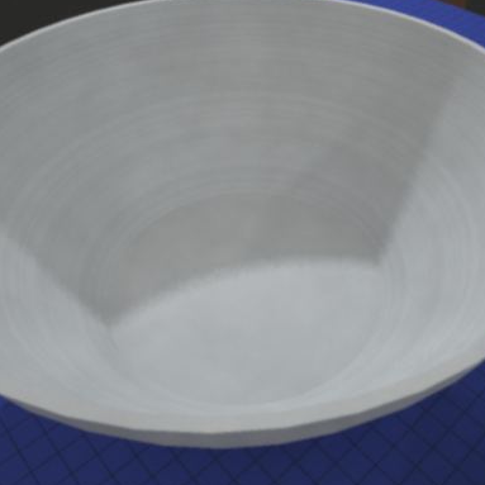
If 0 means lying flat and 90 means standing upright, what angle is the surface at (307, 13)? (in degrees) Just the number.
76
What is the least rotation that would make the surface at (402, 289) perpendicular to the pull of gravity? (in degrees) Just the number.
52
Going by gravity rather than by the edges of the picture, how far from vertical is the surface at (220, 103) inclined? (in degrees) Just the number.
32
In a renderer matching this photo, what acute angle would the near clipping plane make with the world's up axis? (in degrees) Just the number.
45
